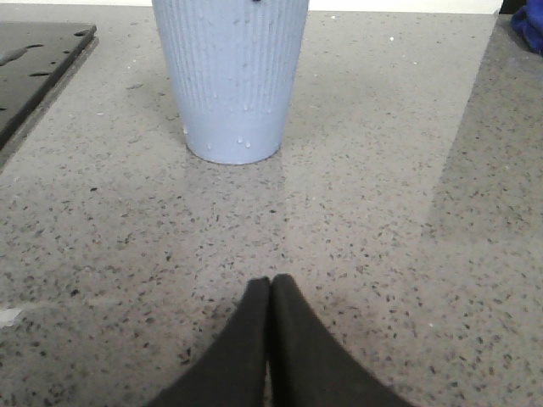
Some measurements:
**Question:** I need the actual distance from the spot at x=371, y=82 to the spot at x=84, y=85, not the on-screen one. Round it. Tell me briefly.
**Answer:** Around 9 inches.

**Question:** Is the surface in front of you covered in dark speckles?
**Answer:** Yes, it's speckled all over

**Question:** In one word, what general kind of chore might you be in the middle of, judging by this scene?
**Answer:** Tidying

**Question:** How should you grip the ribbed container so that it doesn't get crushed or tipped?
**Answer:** Gently around its sides, keeping it upright

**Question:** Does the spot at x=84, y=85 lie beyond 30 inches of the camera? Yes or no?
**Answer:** no

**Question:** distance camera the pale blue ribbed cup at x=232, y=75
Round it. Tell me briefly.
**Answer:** About 7 inches from the camera.

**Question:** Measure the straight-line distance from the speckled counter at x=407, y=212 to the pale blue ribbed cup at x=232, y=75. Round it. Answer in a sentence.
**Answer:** They're about 4 inches apart.

